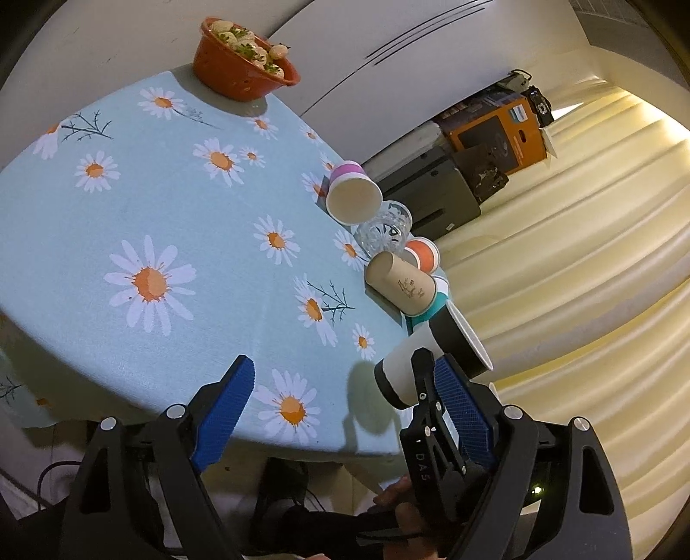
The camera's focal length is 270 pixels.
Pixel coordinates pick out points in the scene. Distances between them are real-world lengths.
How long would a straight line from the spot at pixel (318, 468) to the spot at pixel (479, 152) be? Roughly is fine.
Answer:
About 150 centimetres.
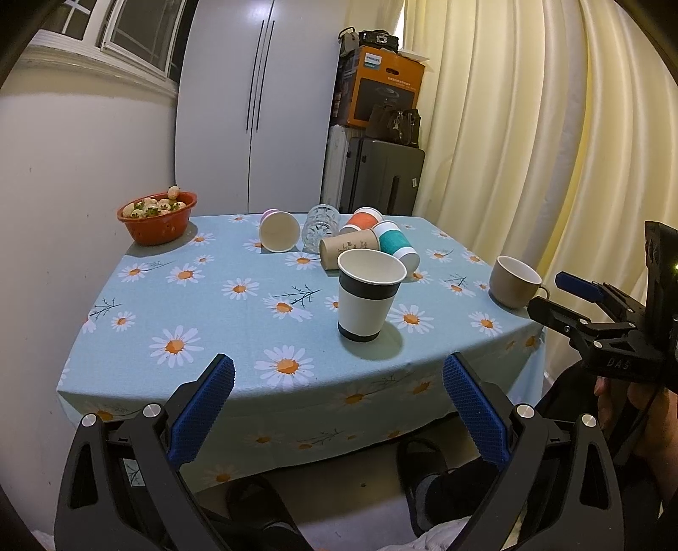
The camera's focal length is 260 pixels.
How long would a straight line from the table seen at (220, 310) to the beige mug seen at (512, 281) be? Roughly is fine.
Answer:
About 46 centimetres.
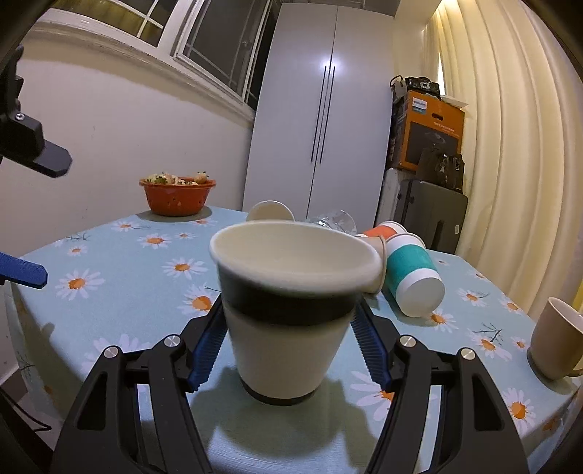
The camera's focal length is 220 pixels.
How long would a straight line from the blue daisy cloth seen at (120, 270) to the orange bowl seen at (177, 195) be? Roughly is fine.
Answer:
About 24 centimetres.
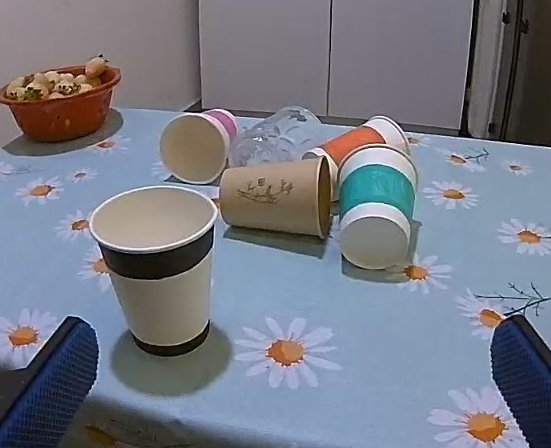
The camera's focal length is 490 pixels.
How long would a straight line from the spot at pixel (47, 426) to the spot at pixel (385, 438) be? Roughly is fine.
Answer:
About 21 centimetres.
